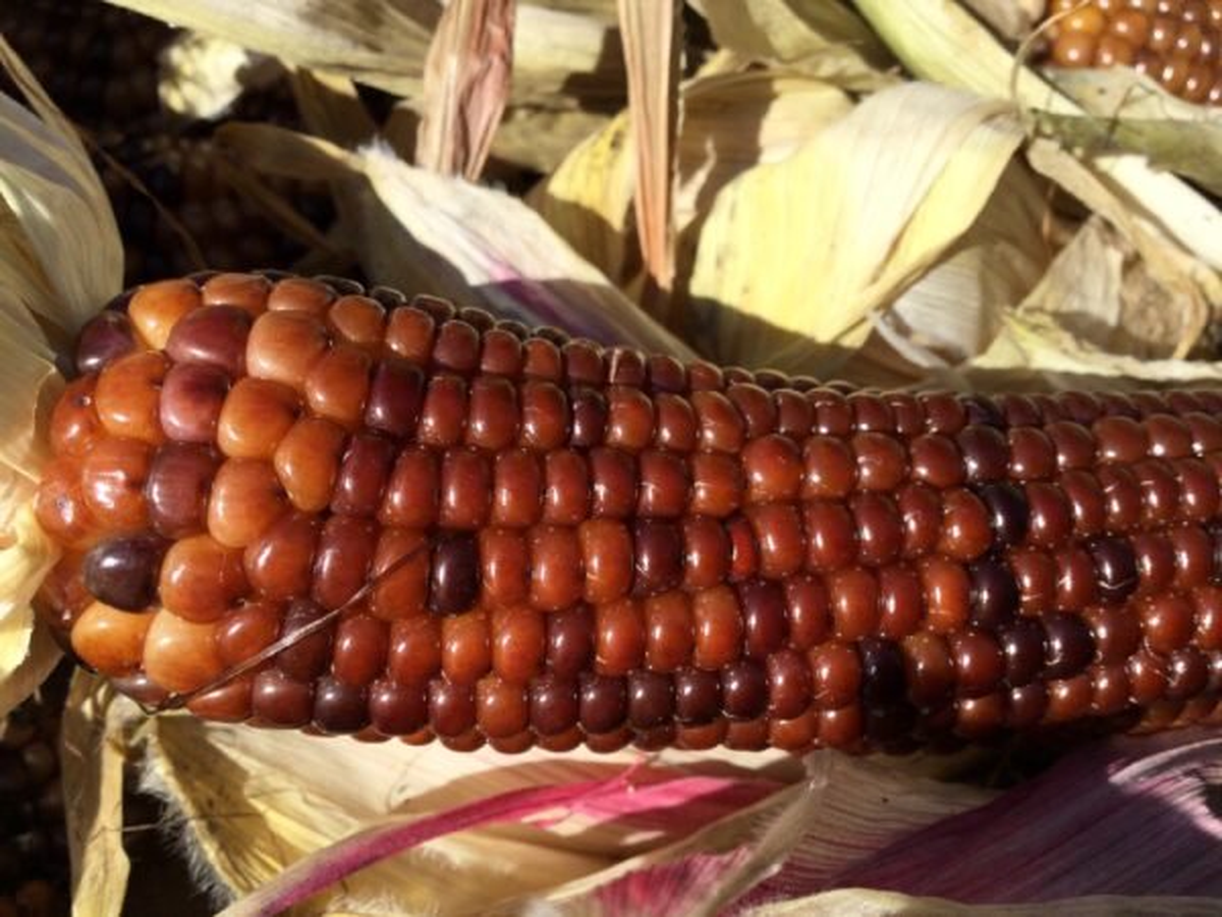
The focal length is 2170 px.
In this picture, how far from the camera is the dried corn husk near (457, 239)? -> Around 9.6 inches
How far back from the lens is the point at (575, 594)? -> Around 7.9 inches
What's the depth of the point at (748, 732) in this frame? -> Around 8.4 inches
